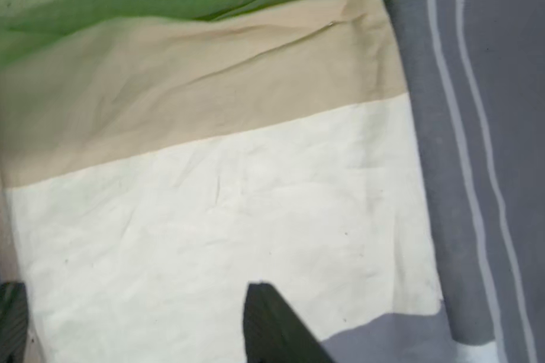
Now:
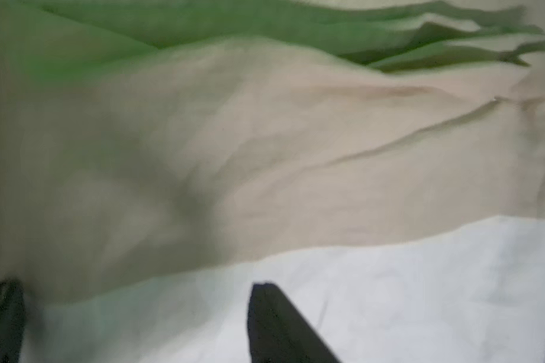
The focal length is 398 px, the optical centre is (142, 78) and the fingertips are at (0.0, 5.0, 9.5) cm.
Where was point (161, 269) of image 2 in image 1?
[94, 161]
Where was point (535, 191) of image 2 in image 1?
[374, 81]
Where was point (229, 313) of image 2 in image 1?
[146, 186]
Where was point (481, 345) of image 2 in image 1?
[364, 200]
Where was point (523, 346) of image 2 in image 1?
[398, 196]
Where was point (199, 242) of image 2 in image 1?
[114, 143]
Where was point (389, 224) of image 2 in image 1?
[248, 116]
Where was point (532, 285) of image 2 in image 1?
[389, 148]
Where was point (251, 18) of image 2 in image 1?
[135, 7]
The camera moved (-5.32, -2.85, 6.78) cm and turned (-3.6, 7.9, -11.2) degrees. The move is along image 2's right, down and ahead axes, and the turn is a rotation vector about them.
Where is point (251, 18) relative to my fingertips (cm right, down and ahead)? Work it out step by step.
Same point in image 1: (135, 7)
Lens distortion: small
With the camera's turn undone = (135, 7) rotated by (3.6, -7.9, 11.2) degrees = (96, -25)
Disparity in x = 96 - 251 = -155 px
Pixels from centre = 96 - 142 = -46 px
Depth = (focal length × move right - pixels from centre × move ahead) / disparity = (398 × (-5.32) - (-46) × 6.78) / (-155) = (-2117.36 - (-311.88)) / (-155) = -1805.48 / (-155) = 11.6 cm
Right of the camera = (x - centre x) × depth / focal length = (251 - 142) × 11.6 / 398 = 3.2 cm
Down from the camera = (y - centre y) × depth / focal length = (18 - 78) × 11.6 / 398 = -1.7 cm
Offset = (right, down, depth) - fingertips = (3.2, -1.7, 11.6) - (0.0, 5.0, 9.5) = (3.2, -6.7, 2.1) cm
Between the fingers? no
